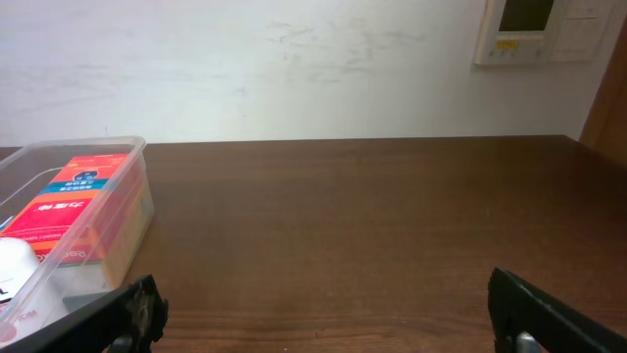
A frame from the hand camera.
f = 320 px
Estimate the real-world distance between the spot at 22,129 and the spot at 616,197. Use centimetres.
approximately 99.8cm
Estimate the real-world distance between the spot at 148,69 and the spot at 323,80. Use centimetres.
approximately 31.6cm
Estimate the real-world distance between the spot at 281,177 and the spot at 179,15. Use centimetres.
approximately 32.6cm
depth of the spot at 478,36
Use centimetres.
approximately 55.6cm
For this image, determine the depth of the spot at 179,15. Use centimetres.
approximately 52.9cm
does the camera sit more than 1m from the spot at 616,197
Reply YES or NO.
NO
